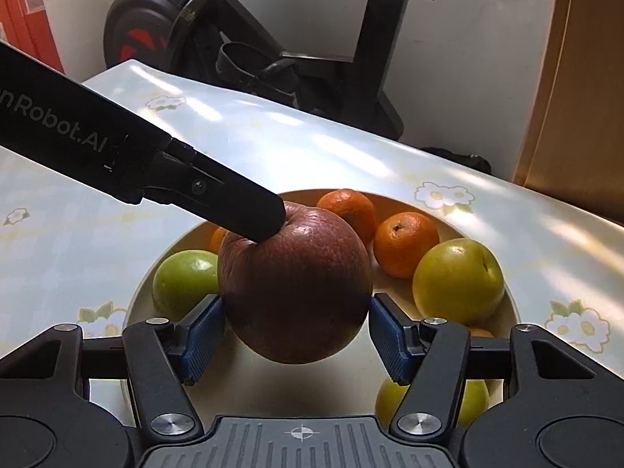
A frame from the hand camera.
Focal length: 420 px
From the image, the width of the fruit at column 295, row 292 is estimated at 5 cm.
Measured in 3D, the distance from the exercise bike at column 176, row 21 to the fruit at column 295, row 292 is 86 cm.
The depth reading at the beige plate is 19 cm.
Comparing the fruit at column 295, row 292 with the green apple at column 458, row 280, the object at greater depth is the green apple.
